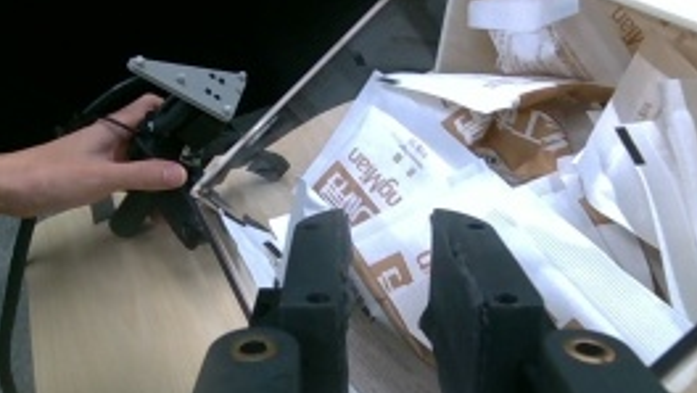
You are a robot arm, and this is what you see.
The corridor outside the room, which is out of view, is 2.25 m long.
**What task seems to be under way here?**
A gripper seems to be reaching into a container of paper packets, perhaps to pick one up.

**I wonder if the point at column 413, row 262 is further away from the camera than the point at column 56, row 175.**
No

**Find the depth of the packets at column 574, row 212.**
Looks like 140 mm.

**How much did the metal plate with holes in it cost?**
Can't tell from the photo.

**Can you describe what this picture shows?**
A black two-fingered gripper points towards a container full of white and brown printed packets, while a hand at the left holds a black device with a grey metal plate over a light wooden surface.

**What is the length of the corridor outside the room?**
The corridor is 2.25 m long.

